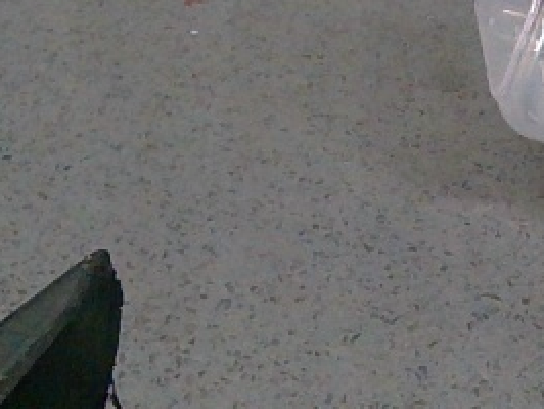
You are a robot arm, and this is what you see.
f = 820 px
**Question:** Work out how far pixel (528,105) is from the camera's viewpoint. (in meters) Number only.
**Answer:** 0.247

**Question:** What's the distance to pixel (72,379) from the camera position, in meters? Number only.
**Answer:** 0.093

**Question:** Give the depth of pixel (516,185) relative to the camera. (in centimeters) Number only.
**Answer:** 30.0

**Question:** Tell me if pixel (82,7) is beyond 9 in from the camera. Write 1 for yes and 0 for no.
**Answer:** 1

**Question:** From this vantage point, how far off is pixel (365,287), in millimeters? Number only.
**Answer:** 263

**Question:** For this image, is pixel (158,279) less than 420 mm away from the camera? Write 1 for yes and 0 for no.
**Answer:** 1

